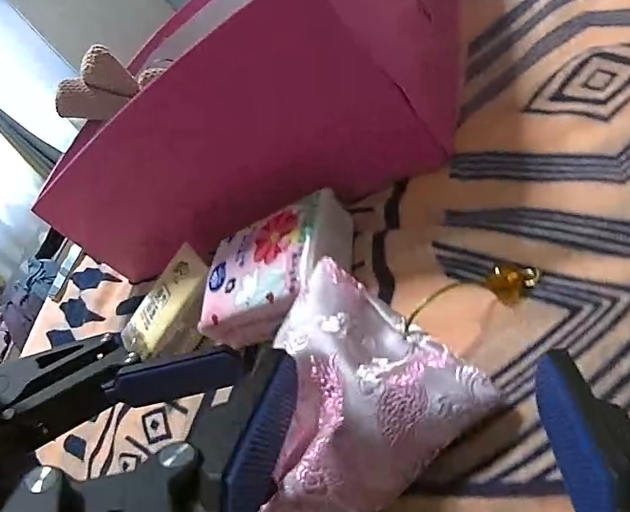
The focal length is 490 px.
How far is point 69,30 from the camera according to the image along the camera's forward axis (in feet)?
7.310

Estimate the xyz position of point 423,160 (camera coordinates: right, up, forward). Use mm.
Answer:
(46, 41, 203)

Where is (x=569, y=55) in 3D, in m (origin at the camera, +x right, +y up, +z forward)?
(0.112, 0.092, 0.184)

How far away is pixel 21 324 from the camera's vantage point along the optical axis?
1.922m

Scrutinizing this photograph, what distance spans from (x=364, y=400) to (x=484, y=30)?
0.219 metres

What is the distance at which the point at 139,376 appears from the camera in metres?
0.181

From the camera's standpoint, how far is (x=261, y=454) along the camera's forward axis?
0.090 meters

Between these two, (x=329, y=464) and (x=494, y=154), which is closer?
(x=329, y=464)

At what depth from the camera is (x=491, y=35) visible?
23.5 centimetres

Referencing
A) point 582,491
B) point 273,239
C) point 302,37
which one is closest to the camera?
point 582,491

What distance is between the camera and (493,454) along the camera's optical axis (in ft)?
0.402

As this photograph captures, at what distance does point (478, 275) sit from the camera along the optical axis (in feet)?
0.527

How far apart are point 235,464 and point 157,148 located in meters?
0.187

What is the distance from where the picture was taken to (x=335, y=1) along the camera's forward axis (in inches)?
6.01

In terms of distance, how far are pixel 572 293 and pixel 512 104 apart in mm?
101

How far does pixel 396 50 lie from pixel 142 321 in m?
0.199

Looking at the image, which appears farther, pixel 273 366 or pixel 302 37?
pixel 302 37

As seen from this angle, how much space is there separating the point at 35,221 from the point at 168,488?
283.3cm

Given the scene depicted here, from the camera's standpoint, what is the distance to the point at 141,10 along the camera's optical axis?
100.65 inches

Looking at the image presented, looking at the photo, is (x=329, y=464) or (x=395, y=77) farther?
(x=395, y=77)

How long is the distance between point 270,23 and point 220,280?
11.8 centimetres

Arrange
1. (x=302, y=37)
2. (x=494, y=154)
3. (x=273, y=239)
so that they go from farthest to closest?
(x=273, y=239) → (x=494, y=154) → (x=302, y=37)

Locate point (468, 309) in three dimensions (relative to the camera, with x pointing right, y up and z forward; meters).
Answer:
(0.051, -0.018, 0.156)
